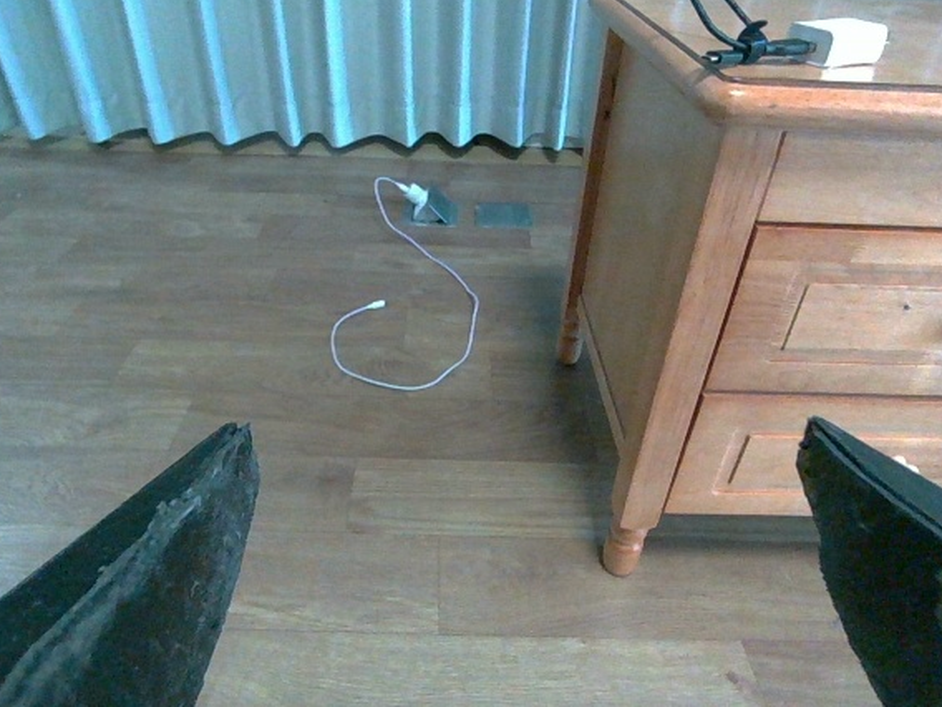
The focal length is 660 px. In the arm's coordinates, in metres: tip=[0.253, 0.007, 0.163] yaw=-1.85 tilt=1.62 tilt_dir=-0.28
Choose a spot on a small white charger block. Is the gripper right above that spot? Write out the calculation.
Small white charger block: at (848, 42)
Where the gripper would land: below the picture
Offset right in the picture ≈ 0.240 m
Offset up in the picture ≈ 0.362 m
Picture right, in the arm's axes = (cos(yaw), sin(yaw)) = (cos(-1.85), sin(-1.85)) = (-0.276, -0.961)
Picture up, in the arm's axes = (-sin(yaw), cos(yaw)) = (0.961, -0.276)
Move = offset right · picture right + offset up · picture up = 0.240 · (-0.276, -0.961) + 0.362 · (0.961, -0.276) = (0.282, -0.331) m
New position = tip + move = (0.253, 0.007) + (0.282, -0.331) = (0.535, -0.324) m
Length of the move = √(0.282² + (-0.331)²) = 0.435 m
Lined up (within 0.02 m)? 0.435 ≥ 0.02, so no
